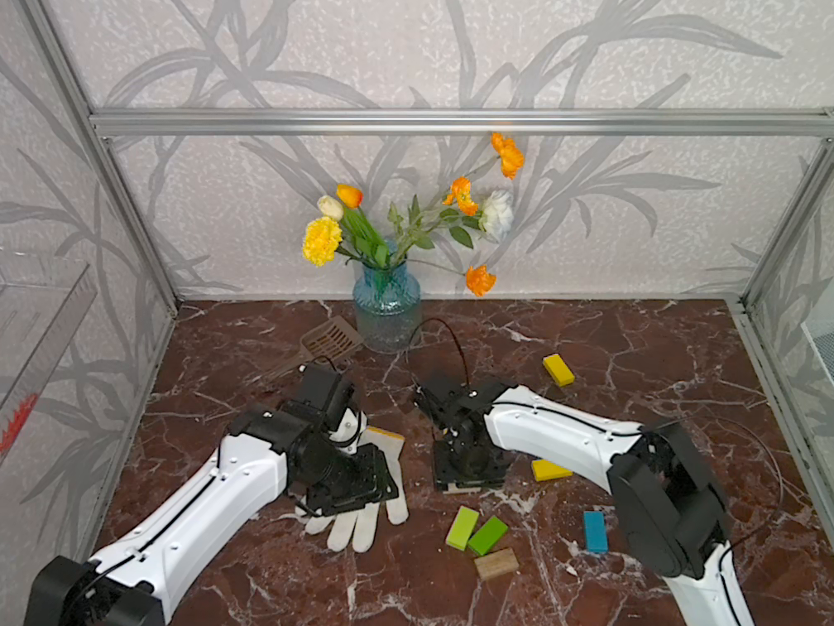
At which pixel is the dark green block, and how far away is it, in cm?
(486, 538), 90.7 cm
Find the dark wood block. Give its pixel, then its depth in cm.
(501, 562), 88.2 cm
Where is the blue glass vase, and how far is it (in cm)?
(396, 334), 116.8 cm
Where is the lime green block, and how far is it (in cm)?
(465, 520), 92.5 cm
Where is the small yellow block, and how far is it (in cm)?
(553, 362), 112.7 cm
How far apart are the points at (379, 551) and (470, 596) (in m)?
0.15
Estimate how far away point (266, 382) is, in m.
1.09
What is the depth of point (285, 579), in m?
0.88
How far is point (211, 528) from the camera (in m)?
0.50
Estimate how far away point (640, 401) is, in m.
1.08
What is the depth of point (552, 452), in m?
0.64
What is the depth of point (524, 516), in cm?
94.2
